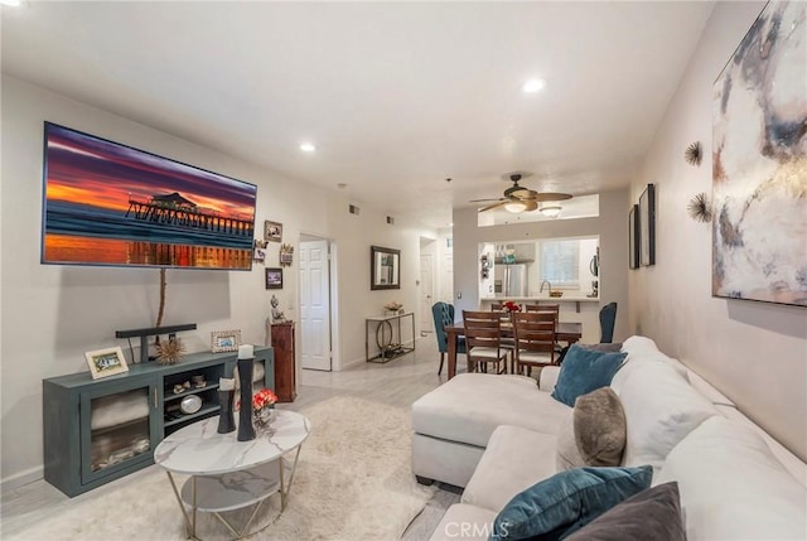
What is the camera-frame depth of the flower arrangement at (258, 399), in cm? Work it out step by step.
Edges: (235, 406), (277, 397)
Actual span parallel to the image plane ≈ 25.7 cm
Span in pixels = sqrt((277 - 235)^2 + (406 - 397)^2) = 43 px
Focal length ≈ 360 px
Distance = focal length * actual span / span in pixels = 360 * 25.7 / 43 = 215.2 cm
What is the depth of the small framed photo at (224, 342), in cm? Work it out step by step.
Edges: (211, 341), (241, 341)
Actual span parallel to the image plane ≈ 28.6 cm
Span in pixels = 241 - 211 = 30 px
Distance = focal length * actual span / span in pixels = 360 * 28.6 / 30 = 343.2 cm
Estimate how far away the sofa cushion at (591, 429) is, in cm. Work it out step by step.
Edges: (602, 387), (602, 466)
Actual span parallel to the image plane ≈ 30.8 cm
Span in pixels = 466 - 387 = 79 px
Distance = focal length * actual span / span in pixels = 360 * 30.8 / 79 = 140.4 cm
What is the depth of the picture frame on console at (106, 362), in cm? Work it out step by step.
Edges: (88, 366), (124, 357)
Actual span parallel to the image plane ≈ 26.5 cm
Span in pixels = sqrt((124 - 88)^2 + (366 - 357)^2) = 37 px
Distance = focal length * actual span / span in pixels = 360 * 26.5 / 37 = 257.8 cm
